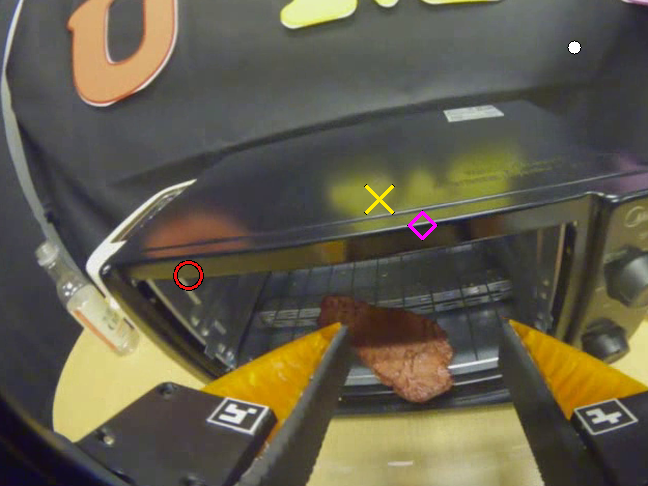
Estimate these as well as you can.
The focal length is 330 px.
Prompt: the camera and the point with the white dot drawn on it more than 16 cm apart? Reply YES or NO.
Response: YES.

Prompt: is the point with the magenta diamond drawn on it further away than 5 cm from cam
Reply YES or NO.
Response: YES.

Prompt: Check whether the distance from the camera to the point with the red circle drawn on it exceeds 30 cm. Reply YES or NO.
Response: NO.

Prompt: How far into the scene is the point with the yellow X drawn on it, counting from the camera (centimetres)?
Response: 14.9

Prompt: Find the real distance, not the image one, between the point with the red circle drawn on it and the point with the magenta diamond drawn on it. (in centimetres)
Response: 11.9

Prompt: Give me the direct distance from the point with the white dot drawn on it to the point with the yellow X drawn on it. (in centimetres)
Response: 52.3

